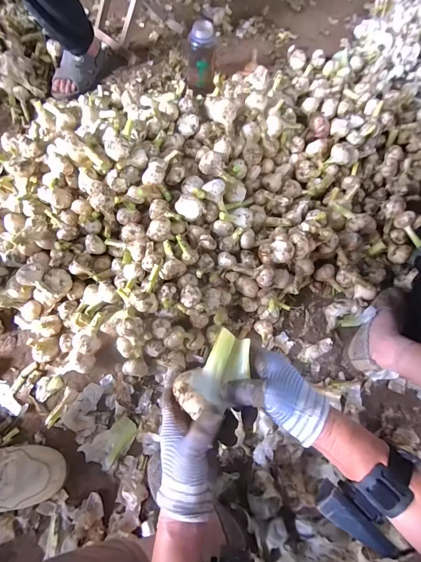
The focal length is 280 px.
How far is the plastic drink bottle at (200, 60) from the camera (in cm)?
93.5
